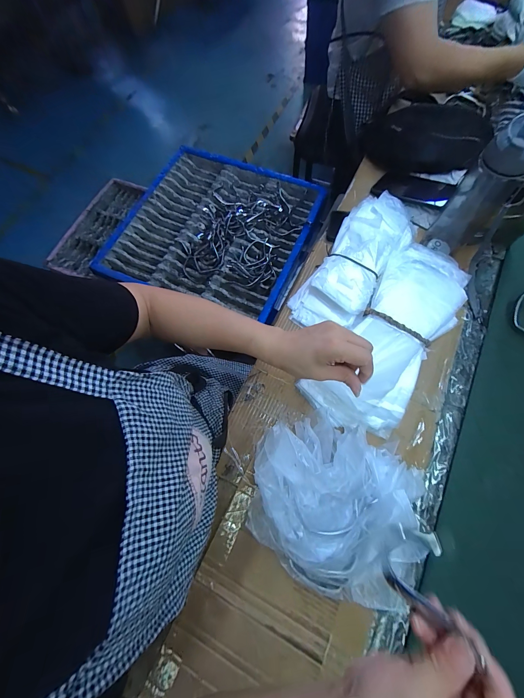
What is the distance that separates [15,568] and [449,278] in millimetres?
621

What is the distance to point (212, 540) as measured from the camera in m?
0.427

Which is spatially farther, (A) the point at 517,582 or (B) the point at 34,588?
(A) the point at 517,582

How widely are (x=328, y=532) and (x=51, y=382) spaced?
13.58 inches

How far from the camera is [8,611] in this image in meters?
0.172

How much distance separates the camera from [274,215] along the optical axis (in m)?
0.845

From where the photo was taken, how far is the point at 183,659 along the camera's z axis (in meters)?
0.393

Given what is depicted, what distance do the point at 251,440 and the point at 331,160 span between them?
97.9 cm

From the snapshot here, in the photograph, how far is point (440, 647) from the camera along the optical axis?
21.6 centimetres

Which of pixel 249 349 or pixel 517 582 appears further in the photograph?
pixel 517 582

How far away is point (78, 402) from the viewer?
0.224 m

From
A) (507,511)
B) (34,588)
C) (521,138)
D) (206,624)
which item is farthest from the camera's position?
(507,511)

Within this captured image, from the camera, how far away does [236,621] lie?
0.393 meters

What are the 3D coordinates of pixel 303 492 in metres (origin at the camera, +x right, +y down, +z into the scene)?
(0.056, 0.183, 0.366)

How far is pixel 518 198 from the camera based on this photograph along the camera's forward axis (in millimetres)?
437

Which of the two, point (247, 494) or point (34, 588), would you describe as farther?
point (247, 494)

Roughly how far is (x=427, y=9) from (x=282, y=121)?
1.546 metres

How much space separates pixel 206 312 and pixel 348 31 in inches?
30.83

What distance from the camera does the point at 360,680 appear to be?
0.737 ft

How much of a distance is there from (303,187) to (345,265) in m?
0.517

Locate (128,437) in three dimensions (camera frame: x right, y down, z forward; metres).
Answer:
(-0.110, 0.073, 0.243)

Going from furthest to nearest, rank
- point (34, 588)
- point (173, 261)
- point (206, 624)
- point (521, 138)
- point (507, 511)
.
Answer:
point (173, 261) → point (507, 511) → point (206, 624) → point (521, 138) → point (34, 588)

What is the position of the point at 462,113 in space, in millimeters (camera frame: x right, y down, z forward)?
(409, -482, 528)
